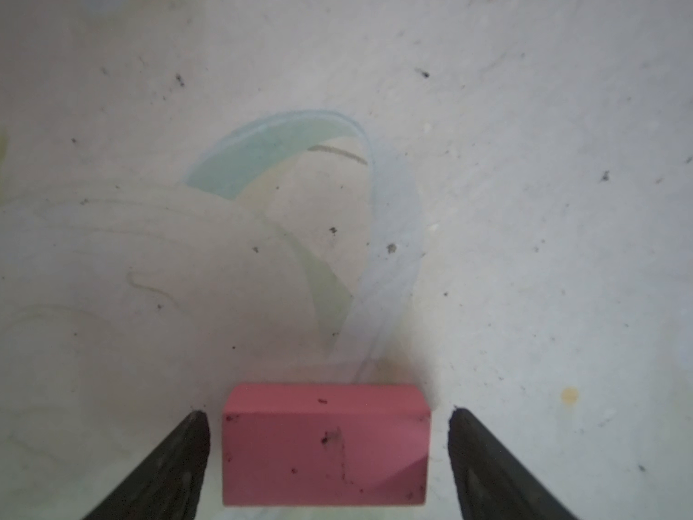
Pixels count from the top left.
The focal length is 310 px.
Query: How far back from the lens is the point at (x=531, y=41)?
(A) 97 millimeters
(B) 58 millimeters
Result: (A)
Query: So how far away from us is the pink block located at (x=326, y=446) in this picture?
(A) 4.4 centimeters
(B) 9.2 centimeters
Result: (B)
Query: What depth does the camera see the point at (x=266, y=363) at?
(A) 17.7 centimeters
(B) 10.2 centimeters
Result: (B)
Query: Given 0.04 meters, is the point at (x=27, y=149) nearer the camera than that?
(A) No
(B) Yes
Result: (A)
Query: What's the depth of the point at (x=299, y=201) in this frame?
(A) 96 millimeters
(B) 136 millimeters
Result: (A)
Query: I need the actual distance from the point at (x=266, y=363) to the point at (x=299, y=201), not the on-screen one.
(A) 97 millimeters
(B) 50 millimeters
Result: (B)
